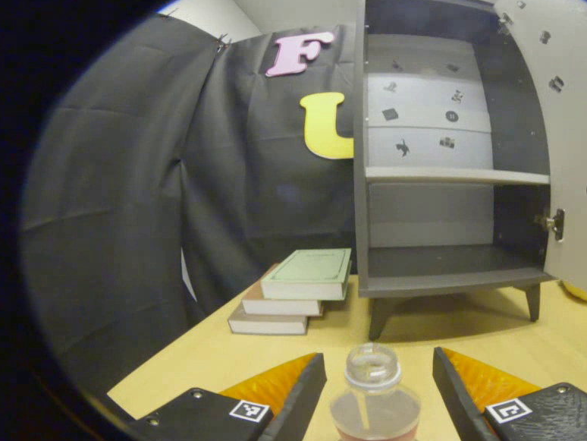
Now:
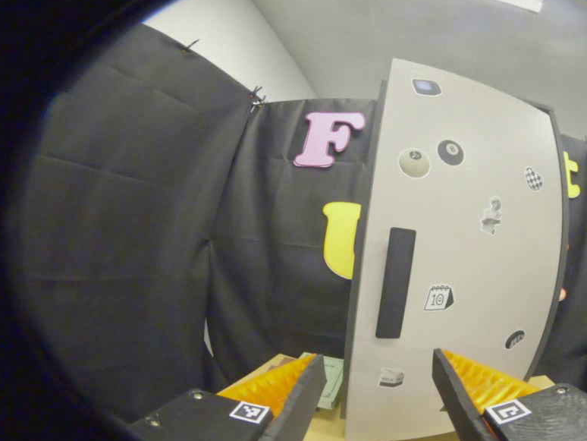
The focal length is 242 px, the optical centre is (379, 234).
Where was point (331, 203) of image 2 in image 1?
[308, 96]
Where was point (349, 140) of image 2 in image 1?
[319, 50]
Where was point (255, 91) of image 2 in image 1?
[220, 37]
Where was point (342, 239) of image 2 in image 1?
[323, 122]
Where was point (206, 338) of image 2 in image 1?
[184, 273]
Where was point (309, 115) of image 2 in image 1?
[279, 40]
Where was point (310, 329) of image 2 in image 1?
[299, 229]
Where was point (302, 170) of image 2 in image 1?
[275, 78]
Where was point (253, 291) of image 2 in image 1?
[232, 200]
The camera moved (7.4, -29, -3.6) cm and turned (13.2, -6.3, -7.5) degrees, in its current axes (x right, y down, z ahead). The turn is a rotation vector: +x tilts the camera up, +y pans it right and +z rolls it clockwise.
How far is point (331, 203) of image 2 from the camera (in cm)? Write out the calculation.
Match in image 1: (308, 96)
Lens distortion: too large to triangulate
Estimated depth ~ 93.9 cm
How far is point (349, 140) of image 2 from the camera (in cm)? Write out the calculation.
Match in image 1: (319, 50)
Lens distortion: too large to triangulate
Estimated depth ~ 102.8 cm
